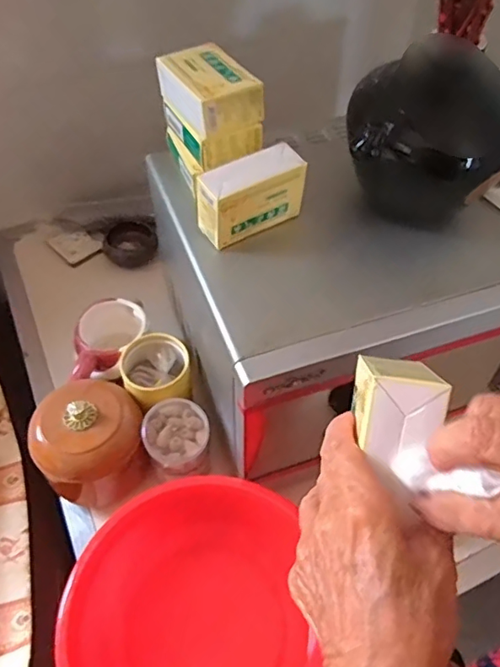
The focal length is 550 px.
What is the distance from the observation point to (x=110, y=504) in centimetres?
66.1

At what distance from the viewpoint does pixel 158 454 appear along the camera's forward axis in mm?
627

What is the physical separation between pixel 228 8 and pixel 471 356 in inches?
26.50

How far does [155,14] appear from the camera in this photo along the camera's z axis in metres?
0.908

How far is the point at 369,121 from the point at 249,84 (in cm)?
12.0

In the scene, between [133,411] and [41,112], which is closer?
[133,411]

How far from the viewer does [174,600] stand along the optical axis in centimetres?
61.4

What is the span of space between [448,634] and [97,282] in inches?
32.55

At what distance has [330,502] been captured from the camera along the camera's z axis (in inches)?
10.62

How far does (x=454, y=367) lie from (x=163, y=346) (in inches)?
15.24

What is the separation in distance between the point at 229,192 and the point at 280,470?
33.7 centimetres

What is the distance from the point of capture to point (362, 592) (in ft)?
0.766

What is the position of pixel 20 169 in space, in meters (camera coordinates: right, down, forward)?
(-0.409, -0.293, 0.996)

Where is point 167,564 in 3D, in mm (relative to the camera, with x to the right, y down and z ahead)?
(-95, 266, 626)

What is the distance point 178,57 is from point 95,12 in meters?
0.444

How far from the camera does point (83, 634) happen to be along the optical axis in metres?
0.556

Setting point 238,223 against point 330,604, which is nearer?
point 330,604

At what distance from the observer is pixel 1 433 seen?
776 mm

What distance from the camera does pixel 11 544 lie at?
68.8cm

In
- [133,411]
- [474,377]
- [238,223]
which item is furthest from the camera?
[474,377]

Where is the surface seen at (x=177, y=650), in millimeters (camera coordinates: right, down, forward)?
(-79, 347, 593)

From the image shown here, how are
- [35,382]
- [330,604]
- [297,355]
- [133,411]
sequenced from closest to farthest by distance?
[330,604], [297,355], [133,411], [35,382]

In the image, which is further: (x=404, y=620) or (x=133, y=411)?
(x=133, y=411)
